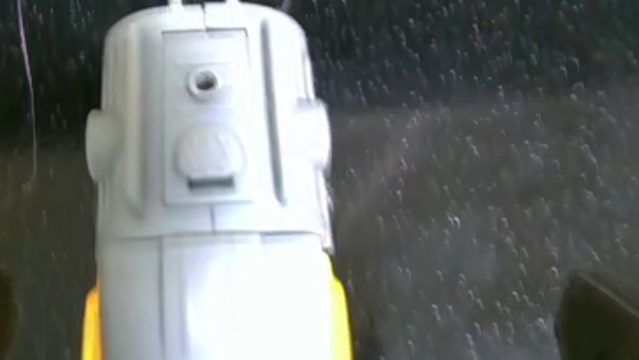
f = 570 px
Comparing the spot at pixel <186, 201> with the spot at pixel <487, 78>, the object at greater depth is the spot at pixel <487, 78>.
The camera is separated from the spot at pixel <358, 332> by 17 centimetres.
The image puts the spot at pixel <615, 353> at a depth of 9 centimetres.
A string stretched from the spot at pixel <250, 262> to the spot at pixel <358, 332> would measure 8 centimetres.
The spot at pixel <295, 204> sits 10 centimetres from the camera.
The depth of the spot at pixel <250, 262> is 10 centimetres.
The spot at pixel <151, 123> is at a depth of 10 centimetres.
